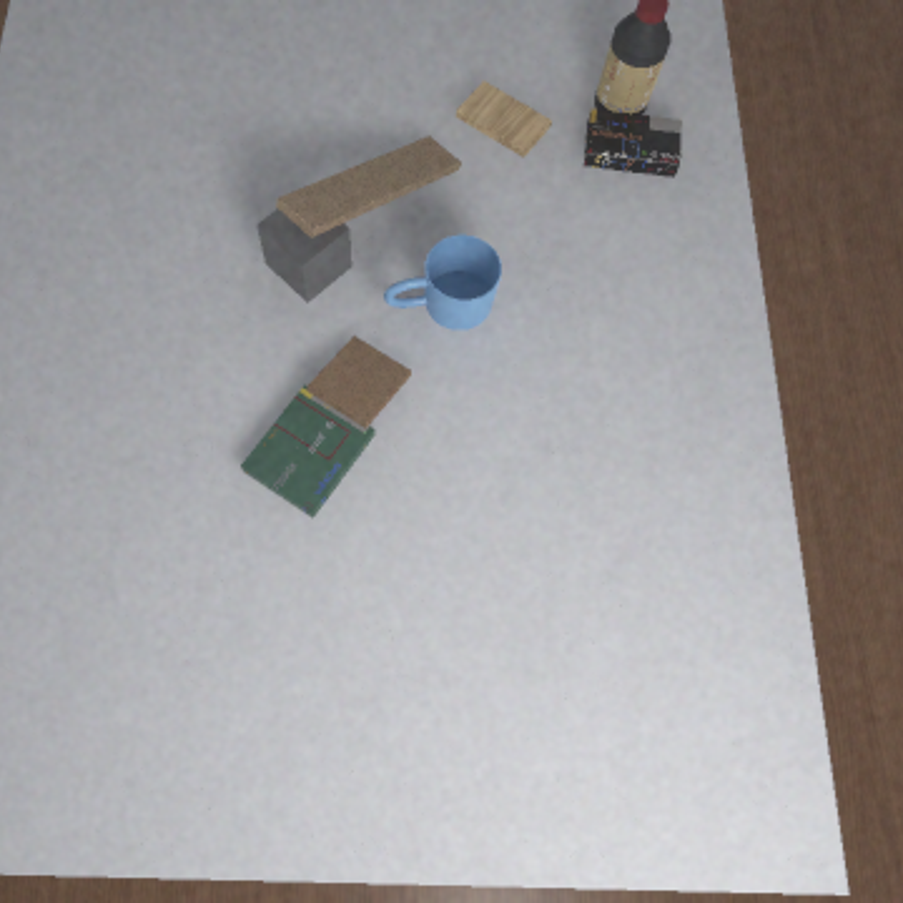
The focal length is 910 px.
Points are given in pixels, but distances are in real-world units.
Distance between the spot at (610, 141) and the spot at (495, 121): 12.8 cm
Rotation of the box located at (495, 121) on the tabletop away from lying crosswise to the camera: 36 deg
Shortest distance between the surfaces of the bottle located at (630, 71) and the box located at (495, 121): 5.9 cm
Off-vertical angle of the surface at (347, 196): 67 deg
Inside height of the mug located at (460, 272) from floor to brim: 5.9 cm
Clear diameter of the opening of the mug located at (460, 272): 7.1 cm
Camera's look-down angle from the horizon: 69 deg
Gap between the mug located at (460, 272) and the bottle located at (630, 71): 25.4 cm
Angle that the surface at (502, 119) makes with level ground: 1 deg
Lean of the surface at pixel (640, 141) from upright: 90 deg
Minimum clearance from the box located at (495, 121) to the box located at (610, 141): 4.0 cm
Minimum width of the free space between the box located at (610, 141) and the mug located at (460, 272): 18.4 cm
